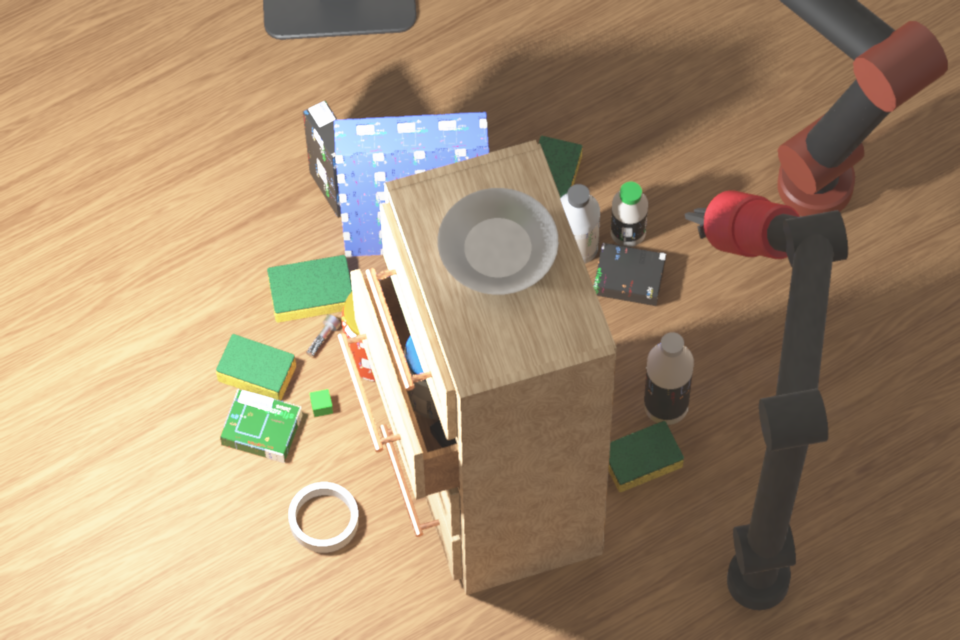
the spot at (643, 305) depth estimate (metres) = 4.47
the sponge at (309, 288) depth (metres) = 4.45
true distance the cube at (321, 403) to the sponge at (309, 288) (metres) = 0.17
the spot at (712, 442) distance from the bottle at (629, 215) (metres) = 0.33
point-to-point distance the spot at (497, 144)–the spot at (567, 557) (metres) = 0.65
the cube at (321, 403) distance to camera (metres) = 4.38
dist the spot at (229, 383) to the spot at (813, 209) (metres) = 0.84
